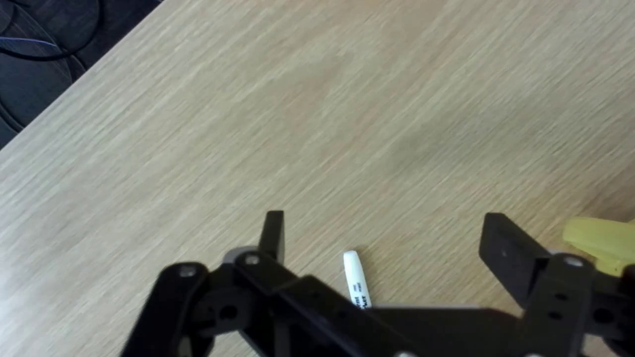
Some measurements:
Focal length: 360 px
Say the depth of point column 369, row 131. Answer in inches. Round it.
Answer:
around 9 in
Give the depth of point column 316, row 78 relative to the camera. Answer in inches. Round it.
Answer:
around 9 in
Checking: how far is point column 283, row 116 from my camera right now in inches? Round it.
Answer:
around 9 in
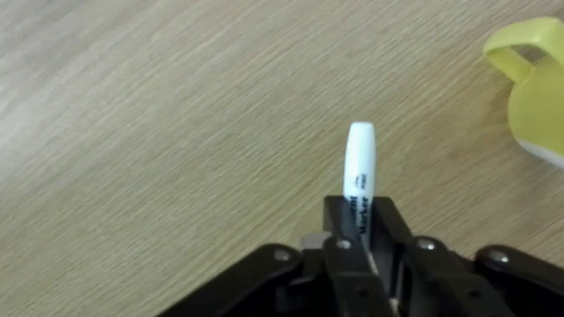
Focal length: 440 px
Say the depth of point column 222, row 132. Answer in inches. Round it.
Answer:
around 13 in
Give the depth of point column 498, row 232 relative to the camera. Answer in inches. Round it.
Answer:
around 14 in
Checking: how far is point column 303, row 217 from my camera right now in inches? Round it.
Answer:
around 13 in
